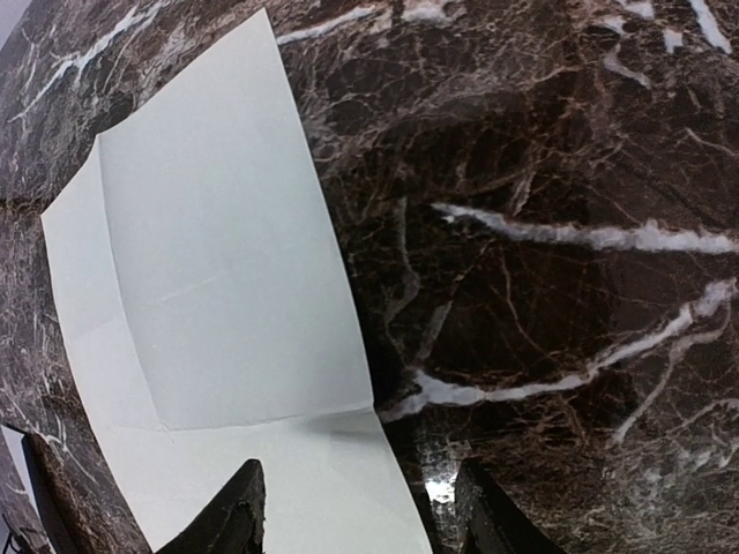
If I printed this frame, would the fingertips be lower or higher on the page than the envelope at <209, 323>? lower
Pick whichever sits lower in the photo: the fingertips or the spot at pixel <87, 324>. the fingertips
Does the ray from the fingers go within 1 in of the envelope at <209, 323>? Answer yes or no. no
